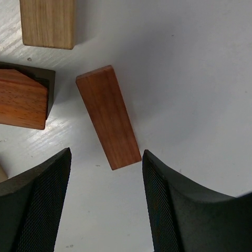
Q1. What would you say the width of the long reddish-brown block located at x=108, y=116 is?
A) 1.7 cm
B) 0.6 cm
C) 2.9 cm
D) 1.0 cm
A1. C)

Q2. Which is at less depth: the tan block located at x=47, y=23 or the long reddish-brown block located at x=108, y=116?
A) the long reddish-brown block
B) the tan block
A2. B)

